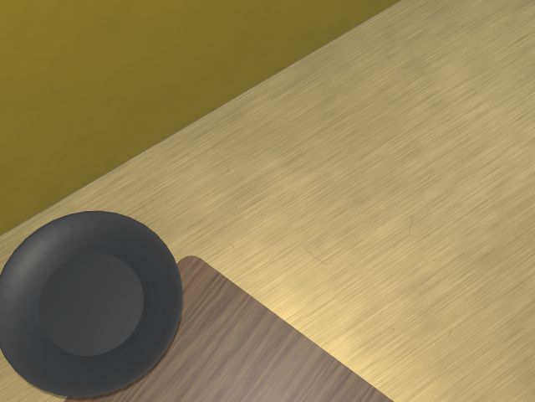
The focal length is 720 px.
the surface at 12,219 or the plate at pixel 89,303 nearer camera: the plate at pixel 89,303
point-to-point distance the plate at pixel 89,303–the surface at 330,347: 21.0cm
distance from the surface at 456,239 to the surface at 12,219: 68.9cm
